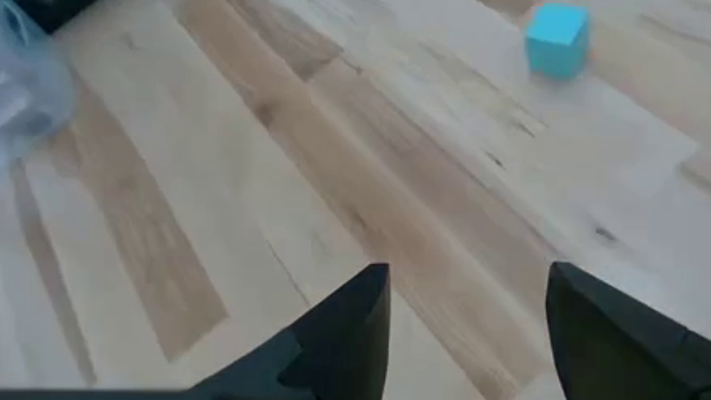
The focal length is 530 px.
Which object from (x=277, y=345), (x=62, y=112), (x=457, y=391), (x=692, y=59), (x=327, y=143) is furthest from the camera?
(x=62, y=112)

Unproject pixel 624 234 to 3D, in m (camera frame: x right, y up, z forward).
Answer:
(0.140, -0.018, 0.259)

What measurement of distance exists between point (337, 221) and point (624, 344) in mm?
268

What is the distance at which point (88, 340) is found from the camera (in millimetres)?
367

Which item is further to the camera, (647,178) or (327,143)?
(327,143)

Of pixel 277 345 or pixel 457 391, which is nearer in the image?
pixel 277 345

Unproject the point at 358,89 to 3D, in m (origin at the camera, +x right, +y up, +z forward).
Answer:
(0.003, 0.078, 0.378)

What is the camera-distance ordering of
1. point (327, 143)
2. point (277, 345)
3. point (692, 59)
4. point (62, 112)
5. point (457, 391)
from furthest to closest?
1. point (62, 112)
2. point (327, 143)
3. point (692, 59)
4. point (457, 391)
5. point (277, 345)

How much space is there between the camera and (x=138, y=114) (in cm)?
46.2

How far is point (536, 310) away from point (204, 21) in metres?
0.386

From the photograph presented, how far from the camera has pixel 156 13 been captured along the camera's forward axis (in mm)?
524

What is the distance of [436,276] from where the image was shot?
0.290 m

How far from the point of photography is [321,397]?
0.204ft

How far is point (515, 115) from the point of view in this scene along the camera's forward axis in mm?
318

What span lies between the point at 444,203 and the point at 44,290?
298mm

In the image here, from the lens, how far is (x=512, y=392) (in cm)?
24.7

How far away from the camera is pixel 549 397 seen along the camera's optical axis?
0.785ft

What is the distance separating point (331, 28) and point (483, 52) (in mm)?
131

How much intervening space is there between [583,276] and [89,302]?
0.369 m

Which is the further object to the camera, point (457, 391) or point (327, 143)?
point (327, 143)

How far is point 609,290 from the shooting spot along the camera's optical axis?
0.284 feet

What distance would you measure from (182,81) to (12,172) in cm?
17.1

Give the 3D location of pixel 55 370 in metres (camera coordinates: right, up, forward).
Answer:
(-0.193, -0.111, 0.367)
